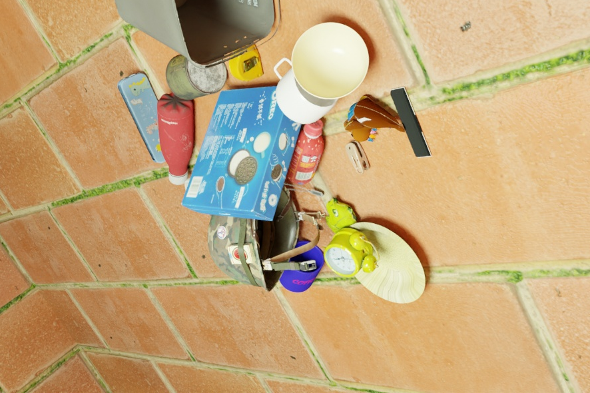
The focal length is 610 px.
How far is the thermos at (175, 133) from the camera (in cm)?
134.5
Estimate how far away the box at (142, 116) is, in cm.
136.6
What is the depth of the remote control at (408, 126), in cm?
97.9
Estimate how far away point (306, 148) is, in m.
1.086
